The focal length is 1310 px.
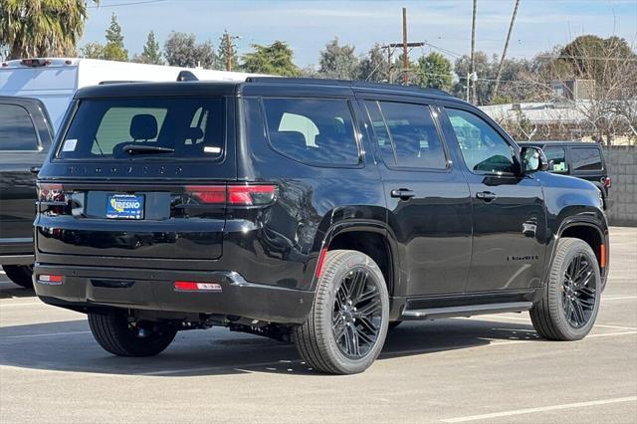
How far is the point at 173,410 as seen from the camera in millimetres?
7816

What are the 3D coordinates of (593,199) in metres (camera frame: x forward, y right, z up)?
(11.56, 2.43, 0.11)

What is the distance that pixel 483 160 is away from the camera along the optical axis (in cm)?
1057

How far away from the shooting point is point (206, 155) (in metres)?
8.71

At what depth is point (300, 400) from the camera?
27.0ft

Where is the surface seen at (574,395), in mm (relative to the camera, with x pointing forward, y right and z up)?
(8656, 1695, -1215)

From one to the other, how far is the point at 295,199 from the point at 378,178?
927 millimetres

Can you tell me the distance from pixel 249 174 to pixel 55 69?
11.9 metres

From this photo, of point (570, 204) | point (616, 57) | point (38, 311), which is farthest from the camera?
point (616, 57)

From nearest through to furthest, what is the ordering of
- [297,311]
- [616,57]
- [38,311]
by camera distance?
[297,311] → [38,311] → [616,57]

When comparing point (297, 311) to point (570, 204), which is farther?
point (570, 204)

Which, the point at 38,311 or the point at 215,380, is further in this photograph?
the point at 38,311

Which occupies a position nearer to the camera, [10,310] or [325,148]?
[325,148]

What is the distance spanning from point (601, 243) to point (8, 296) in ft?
22.9

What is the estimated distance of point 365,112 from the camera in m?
9.69

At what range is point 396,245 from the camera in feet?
31.2

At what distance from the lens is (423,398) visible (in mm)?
8422

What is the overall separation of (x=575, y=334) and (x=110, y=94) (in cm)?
458

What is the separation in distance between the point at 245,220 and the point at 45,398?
1690mm

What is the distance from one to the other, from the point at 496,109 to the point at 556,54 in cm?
1190

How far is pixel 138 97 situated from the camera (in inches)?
364

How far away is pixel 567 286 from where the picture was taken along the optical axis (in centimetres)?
1134

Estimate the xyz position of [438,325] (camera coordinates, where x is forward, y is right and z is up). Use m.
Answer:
(12.61, 1.16, -1.10)
